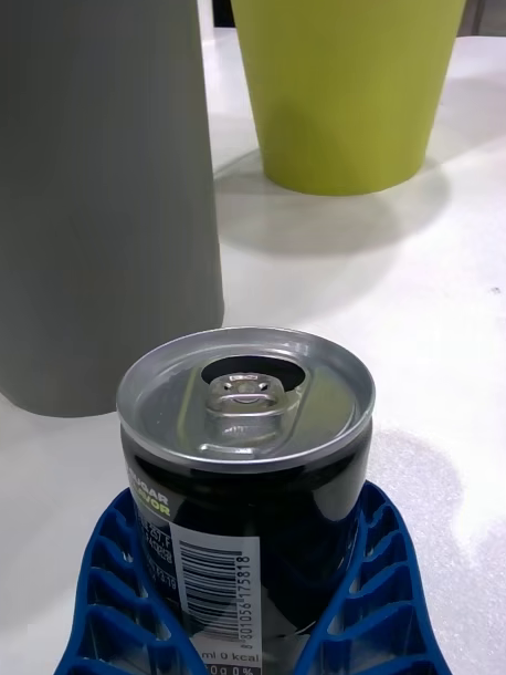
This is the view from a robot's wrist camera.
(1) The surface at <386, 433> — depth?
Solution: The camera is 21 cm from the surface at <386, 433>.
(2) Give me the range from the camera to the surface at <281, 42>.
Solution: I'd estimate 31 cm.
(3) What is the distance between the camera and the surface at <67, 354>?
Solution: 20 cm, roughly.
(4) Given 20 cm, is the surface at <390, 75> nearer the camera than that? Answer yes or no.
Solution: No.
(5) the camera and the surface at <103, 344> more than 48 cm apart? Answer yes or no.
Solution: No.
